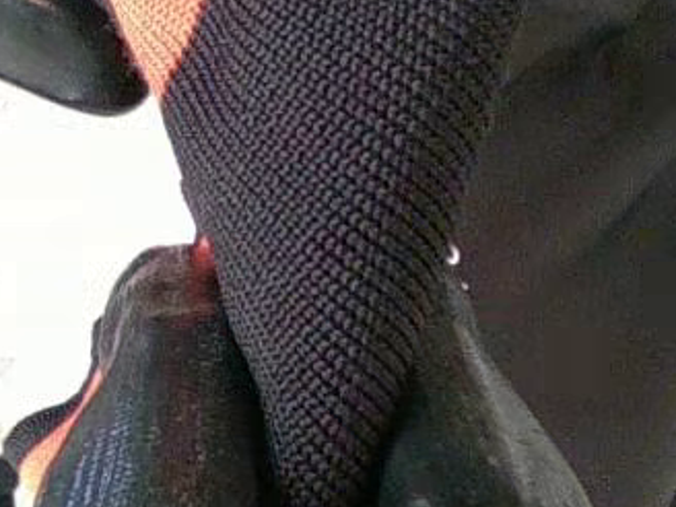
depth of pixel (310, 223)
0.061 m
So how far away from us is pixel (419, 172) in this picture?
0.061 m
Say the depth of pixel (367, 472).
0.062 m
